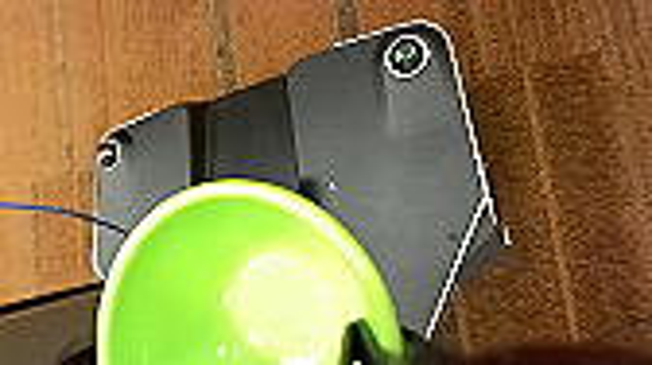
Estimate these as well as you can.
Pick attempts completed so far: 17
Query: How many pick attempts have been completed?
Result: 17 attempts
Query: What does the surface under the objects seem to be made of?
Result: It seems to be made of wood.
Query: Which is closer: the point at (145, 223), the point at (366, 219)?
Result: the point at (145, 223)
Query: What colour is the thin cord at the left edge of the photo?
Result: Blue
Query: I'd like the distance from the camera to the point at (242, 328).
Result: about 166 millimeters
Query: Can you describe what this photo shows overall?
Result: A bright round bowl sits in the lower part of the view, partly covering a flat dark grey object with pale edges. Beneath them is a brown surface that looks like wood, and a thin wire or cord comes in from the left.
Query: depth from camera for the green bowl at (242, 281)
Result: about 169 millimeters
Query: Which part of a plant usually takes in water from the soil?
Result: The roots
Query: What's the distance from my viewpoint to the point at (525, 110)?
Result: about 640 millimeters
